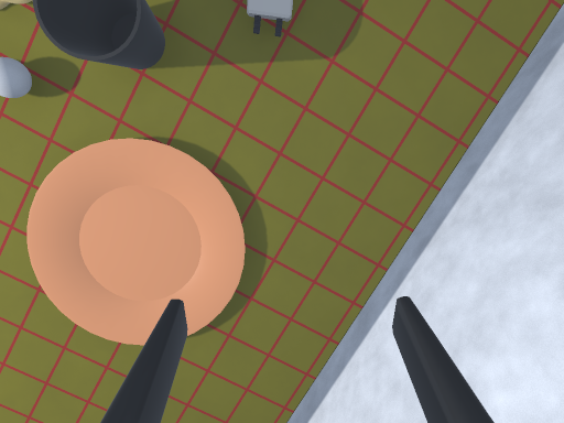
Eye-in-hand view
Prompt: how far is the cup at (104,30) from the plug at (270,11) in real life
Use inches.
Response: 6.4 in.

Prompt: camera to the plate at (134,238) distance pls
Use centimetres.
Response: 41.0 cm.

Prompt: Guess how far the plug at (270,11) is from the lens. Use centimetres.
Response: 35.6 cm.

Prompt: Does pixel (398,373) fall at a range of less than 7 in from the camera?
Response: No.

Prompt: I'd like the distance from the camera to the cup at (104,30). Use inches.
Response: 13.9 in.

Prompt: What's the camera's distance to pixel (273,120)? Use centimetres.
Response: 39.2 cm.

